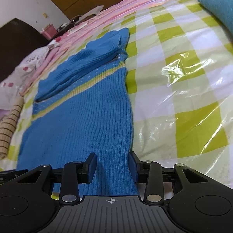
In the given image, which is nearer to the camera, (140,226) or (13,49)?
(140,226)

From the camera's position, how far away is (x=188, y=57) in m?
0.194

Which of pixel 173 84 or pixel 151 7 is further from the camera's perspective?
pixel 151 7

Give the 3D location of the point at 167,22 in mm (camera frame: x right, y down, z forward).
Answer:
(126, -231, 286)

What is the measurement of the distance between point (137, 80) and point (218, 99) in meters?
0.130

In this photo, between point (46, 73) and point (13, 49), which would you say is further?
point (13, 49)

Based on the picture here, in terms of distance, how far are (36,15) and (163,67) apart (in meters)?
2.134

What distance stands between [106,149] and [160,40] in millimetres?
233

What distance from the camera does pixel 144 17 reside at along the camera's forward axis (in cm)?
36.7

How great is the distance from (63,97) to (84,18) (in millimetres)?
1338

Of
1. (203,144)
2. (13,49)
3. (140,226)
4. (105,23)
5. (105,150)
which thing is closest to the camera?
(140,226)

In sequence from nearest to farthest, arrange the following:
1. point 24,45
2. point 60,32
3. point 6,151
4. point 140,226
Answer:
point 140,226 → point 6,151 → point 24,45 → point 60,32

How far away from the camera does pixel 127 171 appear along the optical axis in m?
0.127

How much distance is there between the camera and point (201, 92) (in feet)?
0.506

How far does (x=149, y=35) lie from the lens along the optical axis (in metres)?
0.290

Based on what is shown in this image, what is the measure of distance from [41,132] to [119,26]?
406 millimetres

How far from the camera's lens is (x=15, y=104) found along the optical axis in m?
0.538

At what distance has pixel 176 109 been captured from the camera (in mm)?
163

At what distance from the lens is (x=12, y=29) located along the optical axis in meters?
1.013

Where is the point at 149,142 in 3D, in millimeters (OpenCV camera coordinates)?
(37, 30, 159)

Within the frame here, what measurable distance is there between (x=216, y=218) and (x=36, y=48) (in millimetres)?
1664

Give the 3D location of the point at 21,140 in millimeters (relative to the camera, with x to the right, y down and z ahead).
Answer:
(-307, 74, 389)

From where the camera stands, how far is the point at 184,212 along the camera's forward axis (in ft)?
0.147
